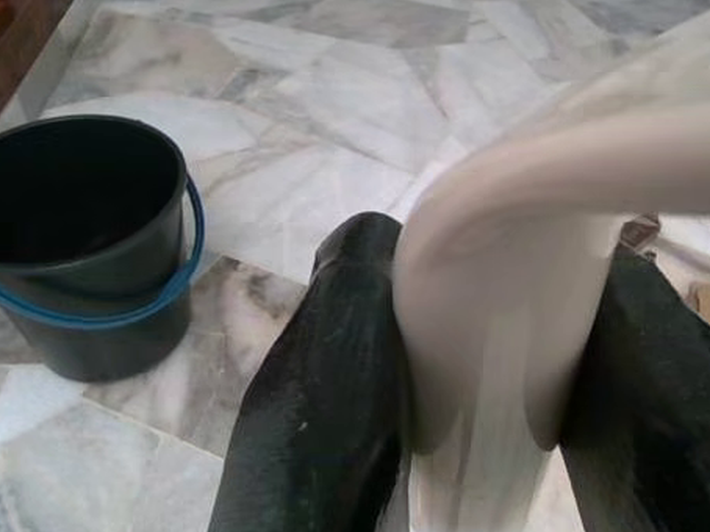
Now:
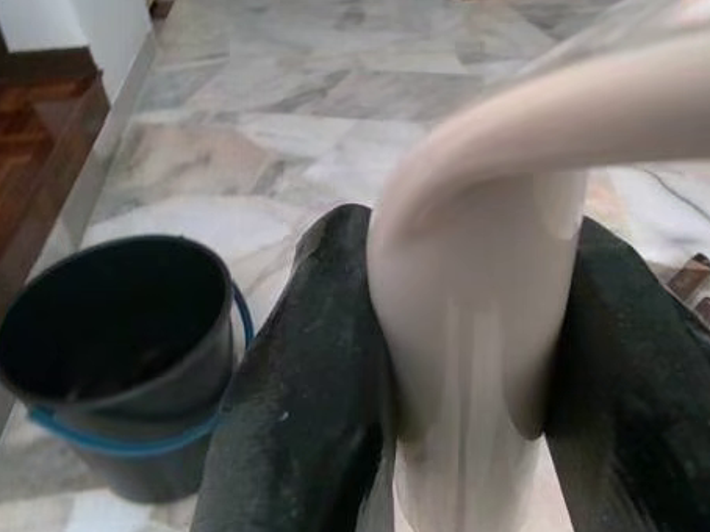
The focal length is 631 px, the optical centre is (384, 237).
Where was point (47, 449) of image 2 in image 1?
out of view
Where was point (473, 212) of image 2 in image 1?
moved
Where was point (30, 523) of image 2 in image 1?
out of view
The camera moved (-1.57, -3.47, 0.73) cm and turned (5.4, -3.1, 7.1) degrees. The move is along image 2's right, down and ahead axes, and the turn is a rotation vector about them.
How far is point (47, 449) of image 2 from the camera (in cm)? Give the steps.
In image 1: out of view, so can't triangulate
Depth by eye ≈ 94.0 cm
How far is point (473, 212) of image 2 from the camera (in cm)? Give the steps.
In image 1: it moved, so can't triangulate
Depth by eye ≈ 5.9 cm
